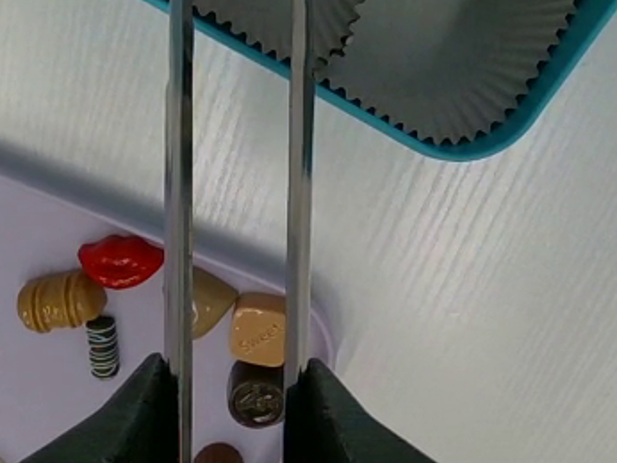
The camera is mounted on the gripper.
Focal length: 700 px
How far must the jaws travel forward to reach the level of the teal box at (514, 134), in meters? Approximately 0.064 meters.
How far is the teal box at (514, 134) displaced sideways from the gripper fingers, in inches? 2.8 inches to the right.
